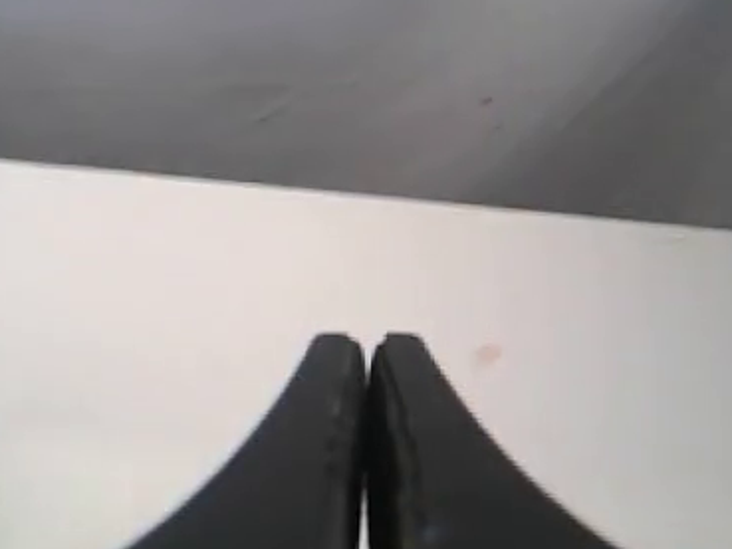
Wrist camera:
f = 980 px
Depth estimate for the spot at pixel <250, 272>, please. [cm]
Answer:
64.0
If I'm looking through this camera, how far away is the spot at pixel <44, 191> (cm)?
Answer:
67.9
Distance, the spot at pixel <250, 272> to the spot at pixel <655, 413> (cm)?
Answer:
26.3
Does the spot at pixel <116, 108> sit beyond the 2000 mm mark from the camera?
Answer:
No.
